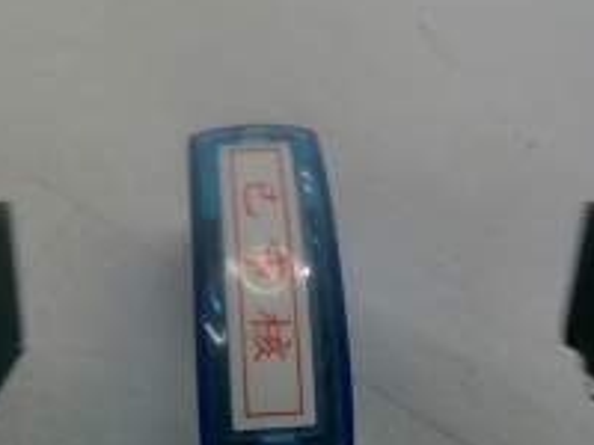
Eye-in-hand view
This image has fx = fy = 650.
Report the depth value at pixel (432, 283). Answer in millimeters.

roughly 145 millimeters

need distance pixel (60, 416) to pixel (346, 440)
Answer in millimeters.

roughly 72 millimeters

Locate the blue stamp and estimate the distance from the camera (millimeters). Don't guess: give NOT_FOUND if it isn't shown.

(268, 292), 81 millimeters

